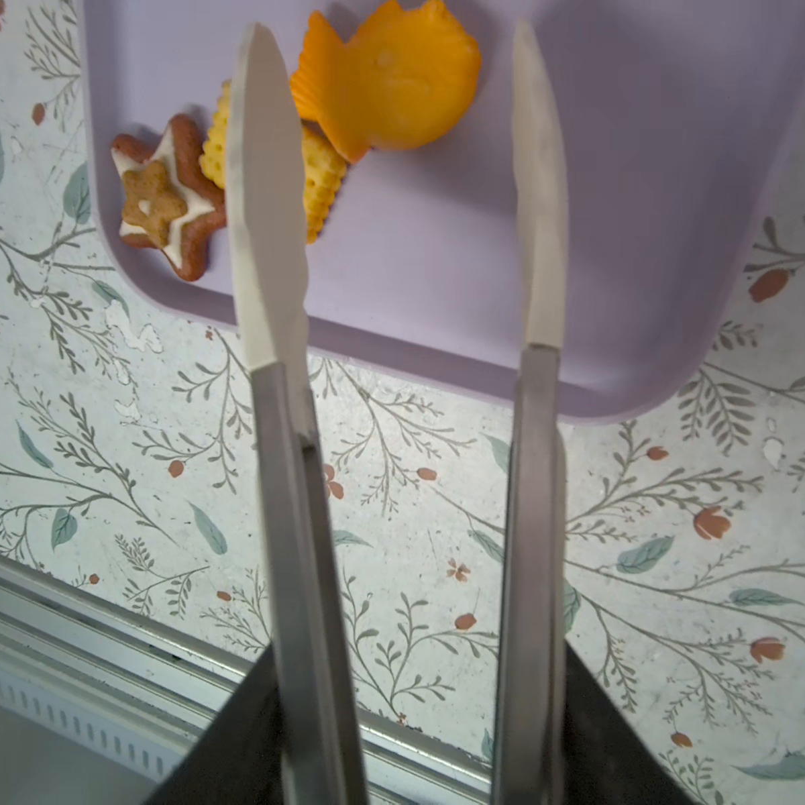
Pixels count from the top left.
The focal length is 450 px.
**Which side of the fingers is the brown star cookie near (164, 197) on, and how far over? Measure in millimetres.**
92 millimetres left

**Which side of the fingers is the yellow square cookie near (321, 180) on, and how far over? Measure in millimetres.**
34 millimetres left

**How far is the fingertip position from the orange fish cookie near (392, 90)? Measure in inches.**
5.4 inches

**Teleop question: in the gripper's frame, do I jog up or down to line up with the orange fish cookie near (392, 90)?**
up

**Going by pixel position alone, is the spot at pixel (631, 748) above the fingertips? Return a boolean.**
false

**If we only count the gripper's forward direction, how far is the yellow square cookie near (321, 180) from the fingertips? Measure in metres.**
0.100 metres

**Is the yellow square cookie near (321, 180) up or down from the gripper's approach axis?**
up

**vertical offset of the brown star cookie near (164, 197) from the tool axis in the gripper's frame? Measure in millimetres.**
75 millimetres up

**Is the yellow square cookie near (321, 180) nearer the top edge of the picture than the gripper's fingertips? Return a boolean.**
true

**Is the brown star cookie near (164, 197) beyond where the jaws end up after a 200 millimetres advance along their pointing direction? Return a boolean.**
false

